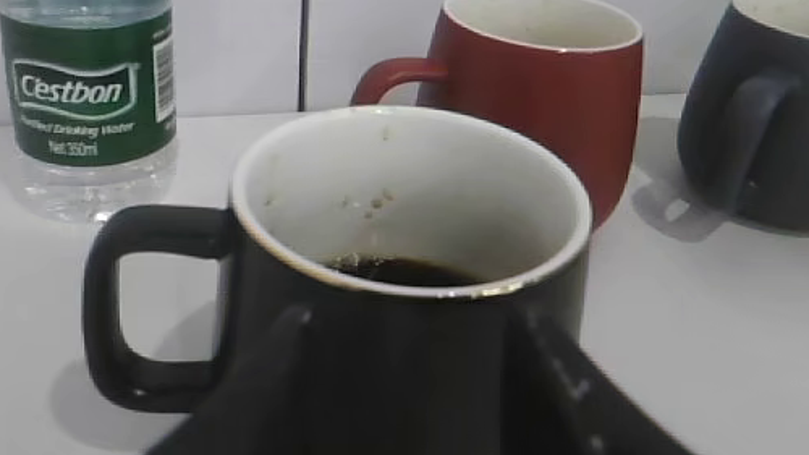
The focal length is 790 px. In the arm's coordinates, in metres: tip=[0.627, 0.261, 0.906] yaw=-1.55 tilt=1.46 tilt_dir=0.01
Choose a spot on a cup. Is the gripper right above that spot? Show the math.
Cup: at (413, 347)
Going straight down, the gripper lands: below the picture
Error right in the picture: about 0.000 m
Error up in the picture: about 0.022 m
Picture right, in the arm's axes = (cos(yaw), sin(yaw)) = (cos(-1.55), sin(-1.55)) = (0.021, -1.000)
Picture up, in the arm's axes = (-sin(yaw), cos(yaw)) = (1.000, 0.021)
Move = error right * picture right + error up * picture up = 0.000 * (0.021, -1.000) + 0.022 * (1.000, 0.021) = (0.022, 0.000) m
New position = tip + move = (0.627, 0.261) + (0.022, 0.000) = (0.649, 0.261) m
Distance to move = sqrt(0.022^2 + 0.000^2) = 0.022 m
Lined up (within 0.02 m)? 0.022 >= 0.02, so no
